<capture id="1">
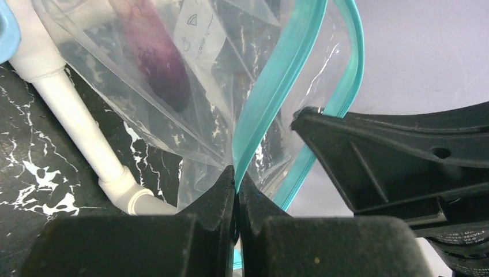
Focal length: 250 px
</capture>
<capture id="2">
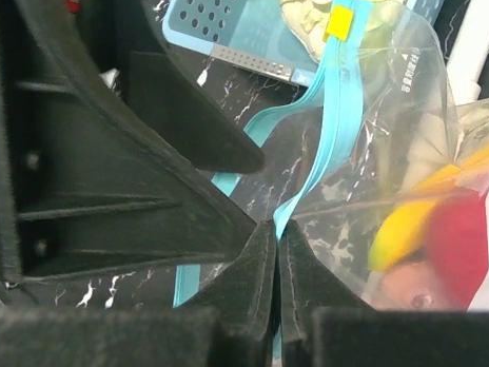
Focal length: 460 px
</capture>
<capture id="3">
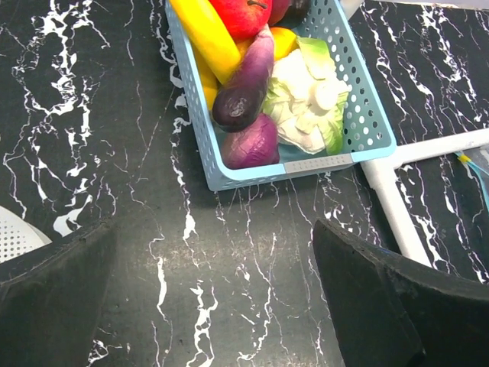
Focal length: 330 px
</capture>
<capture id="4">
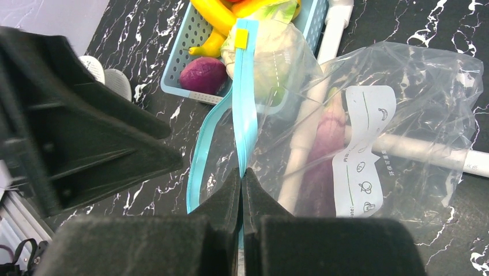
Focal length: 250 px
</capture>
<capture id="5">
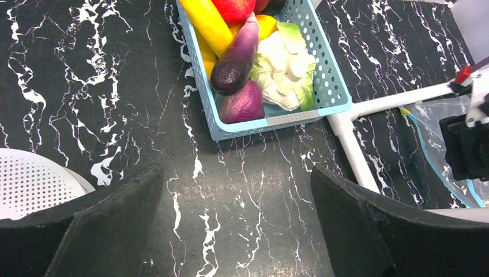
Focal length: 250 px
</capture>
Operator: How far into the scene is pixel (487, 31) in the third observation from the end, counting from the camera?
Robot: Roughly 64.4 centimeters from the viewpoint.
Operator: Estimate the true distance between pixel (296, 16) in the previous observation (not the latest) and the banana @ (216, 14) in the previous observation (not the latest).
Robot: I'd say 12.2 centimeters.
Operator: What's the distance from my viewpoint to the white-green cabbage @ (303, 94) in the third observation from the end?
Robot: Approximately 36.4 centimeters.
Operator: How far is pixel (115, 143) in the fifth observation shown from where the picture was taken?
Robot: Around 34.2 centimeters.
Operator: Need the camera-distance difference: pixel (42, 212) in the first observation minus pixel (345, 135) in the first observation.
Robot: Looks like 8.8 centimeters.
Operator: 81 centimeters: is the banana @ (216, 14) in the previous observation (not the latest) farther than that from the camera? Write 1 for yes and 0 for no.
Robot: 0
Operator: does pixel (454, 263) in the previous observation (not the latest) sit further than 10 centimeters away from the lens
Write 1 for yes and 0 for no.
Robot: 1
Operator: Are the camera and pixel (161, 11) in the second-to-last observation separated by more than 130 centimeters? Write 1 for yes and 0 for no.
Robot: 0
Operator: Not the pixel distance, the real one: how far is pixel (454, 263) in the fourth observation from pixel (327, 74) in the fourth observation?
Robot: Around 25.9 centimeters, point to point.
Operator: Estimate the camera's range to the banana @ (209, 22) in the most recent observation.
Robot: Estimated at 32.5 centimeters.
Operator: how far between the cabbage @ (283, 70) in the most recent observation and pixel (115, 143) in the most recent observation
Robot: I get 25.8 centimeters.
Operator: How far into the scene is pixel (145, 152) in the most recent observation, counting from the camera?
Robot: The depth is 35.0 centimeters.
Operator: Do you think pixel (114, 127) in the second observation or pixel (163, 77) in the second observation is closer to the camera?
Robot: Closer: pixel (114, 127) in the second observation
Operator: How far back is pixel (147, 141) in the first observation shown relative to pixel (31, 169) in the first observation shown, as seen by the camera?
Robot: Roughly 9.3 centimeters.
